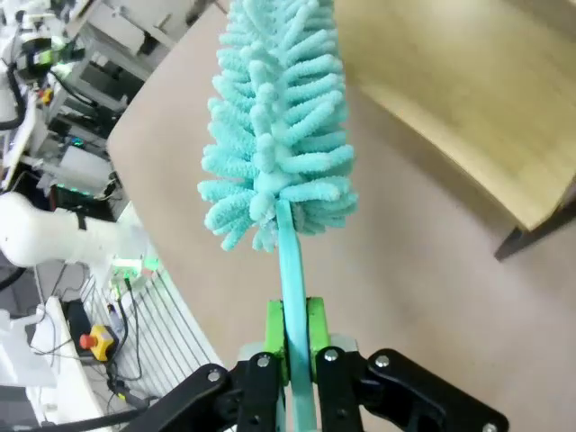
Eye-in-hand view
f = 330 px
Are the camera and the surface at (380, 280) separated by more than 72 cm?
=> Nope
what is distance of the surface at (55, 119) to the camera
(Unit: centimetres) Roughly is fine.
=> Approximately 137 cm
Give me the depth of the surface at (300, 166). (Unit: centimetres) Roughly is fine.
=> Approximately 14 cm
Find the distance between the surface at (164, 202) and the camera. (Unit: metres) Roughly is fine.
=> Approximately 0.57 m
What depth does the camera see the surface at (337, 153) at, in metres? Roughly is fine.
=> Approximately 0.14 m
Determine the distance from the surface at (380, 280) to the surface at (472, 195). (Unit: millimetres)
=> Approximately 151 mm
